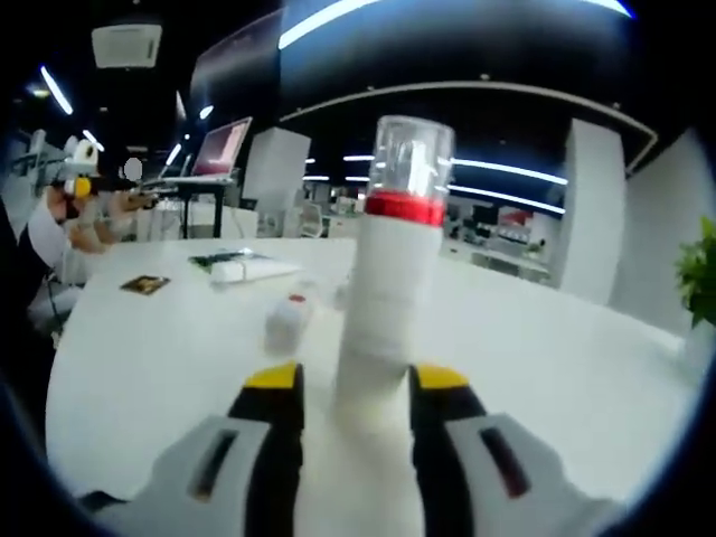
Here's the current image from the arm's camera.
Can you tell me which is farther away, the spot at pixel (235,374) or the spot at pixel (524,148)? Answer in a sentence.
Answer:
Comparing the spot at pixel (524,148) and the spot at pixel (235,374), the more distant object is the spot at pixel (524,148).
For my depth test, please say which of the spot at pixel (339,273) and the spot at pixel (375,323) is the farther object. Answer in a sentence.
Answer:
As for the spot at pixel (339,273) and the spot at pixel (375,323), the farther away is the spot at pixel (339,273).
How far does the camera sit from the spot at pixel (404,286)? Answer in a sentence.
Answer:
Along the camera's viewing axis, the spot at pixel (404,286) is 10.1 centimetres out.
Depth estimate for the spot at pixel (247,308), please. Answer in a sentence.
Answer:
In this image, the depth of the spot at pixel (247,308) is roughly 24.4 centimetres.
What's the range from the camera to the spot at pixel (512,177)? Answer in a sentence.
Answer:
Relative to the camera, the spot at pixel (512,177) sits at a depth of 417.3 centimetres.
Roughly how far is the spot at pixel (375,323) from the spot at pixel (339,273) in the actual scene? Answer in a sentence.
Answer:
The 3D distance between the spot at pixel (375,323) and the spot at pixel (339,273) comes to 35.7 centimetres.
